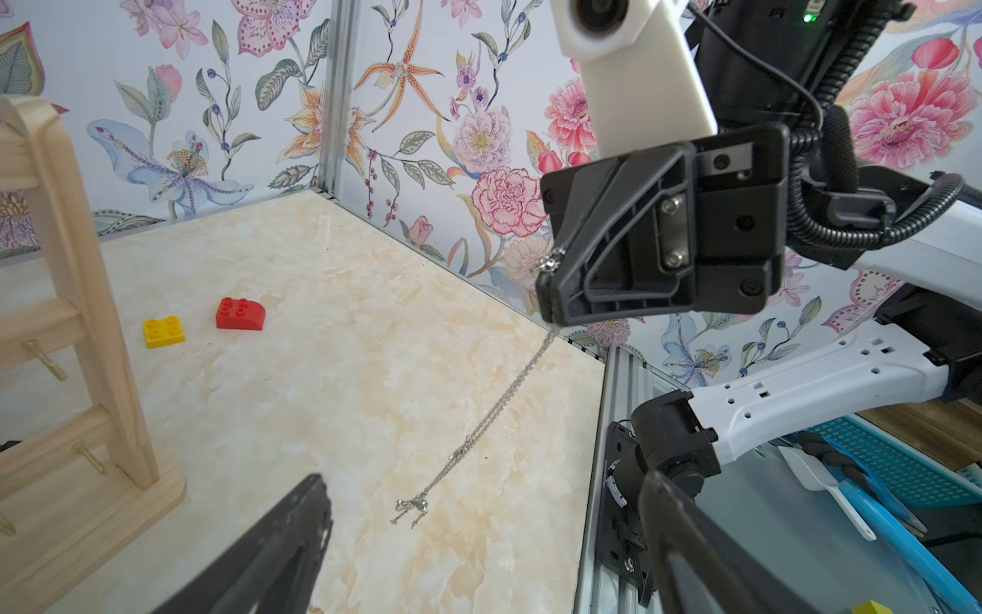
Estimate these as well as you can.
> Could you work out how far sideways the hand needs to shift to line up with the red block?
30.3 cm left
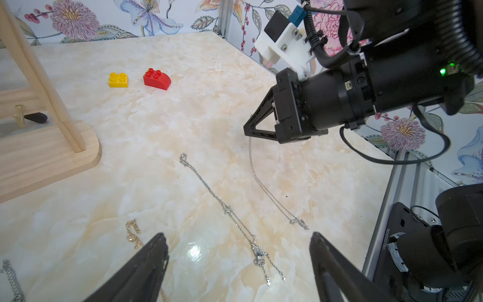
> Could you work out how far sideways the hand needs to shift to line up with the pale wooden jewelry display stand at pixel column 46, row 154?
25.3 cm left
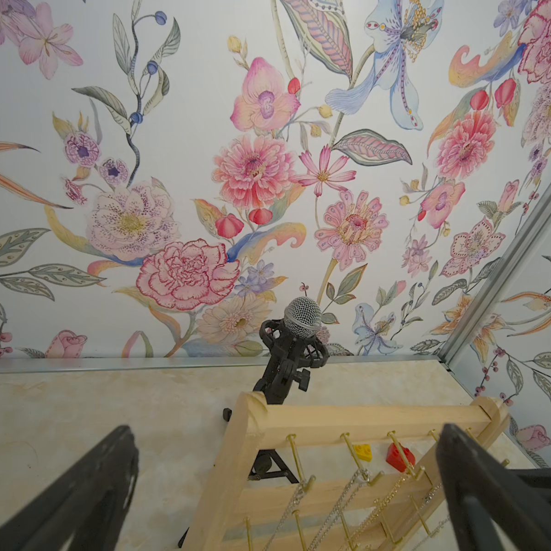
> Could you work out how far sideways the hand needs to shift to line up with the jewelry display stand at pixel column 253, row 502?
2.5 cm left
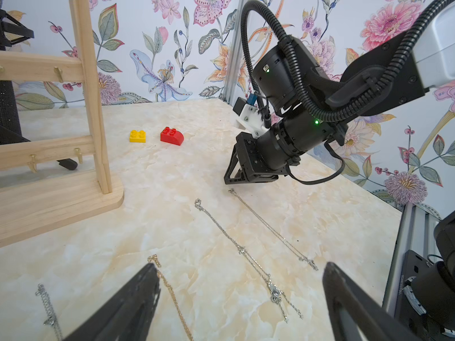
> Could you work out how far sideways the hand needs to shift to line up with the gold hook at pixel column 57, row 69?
18.9 cm left
